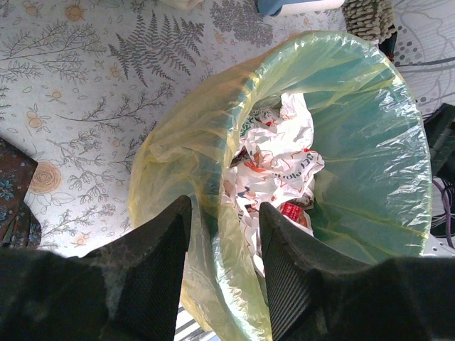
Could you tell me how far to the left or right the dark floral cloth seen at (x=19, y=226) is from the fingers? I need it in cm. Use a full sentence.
The lateral offset of the dark floral cloth from the gripper fingertips is 23.3 centimeters to the left.
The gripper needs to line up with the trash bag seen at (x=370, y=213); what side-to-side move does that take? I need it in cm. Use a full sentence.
The horizontal offset in the image from the tool tip to the trash bag is 15.7 centimeters to the right.
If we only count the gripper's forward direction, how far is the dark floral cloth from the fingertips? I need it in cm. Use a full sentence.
The axial distance from the jaws to the dark floral cloth is 6.1 centimeters.
